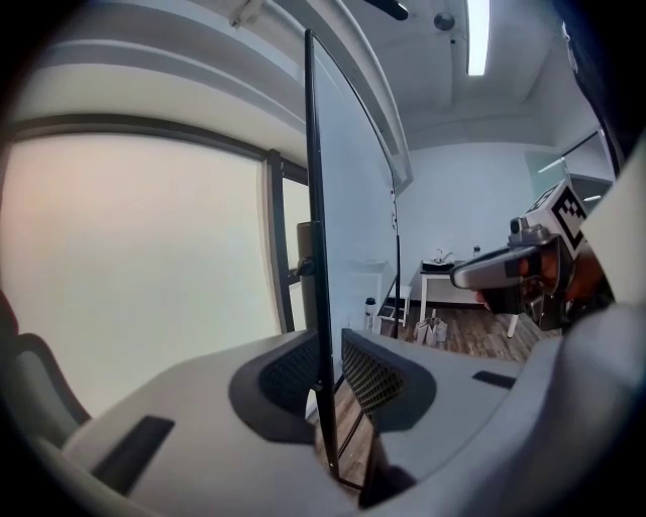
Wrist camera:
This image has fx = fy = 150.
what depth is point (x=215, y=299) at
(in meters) 0.730 m, roughly.
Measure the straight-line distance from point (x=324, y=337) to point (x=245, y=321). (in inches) ~34.9 in
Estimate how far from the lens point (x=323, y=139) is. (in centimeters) 22.3 cm.
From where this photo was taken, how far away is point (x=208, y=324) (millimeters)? Around 685 mm.
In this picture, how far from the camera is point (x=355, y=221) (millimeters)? 346 mm.
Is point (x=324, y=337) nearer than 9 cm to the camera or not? No.
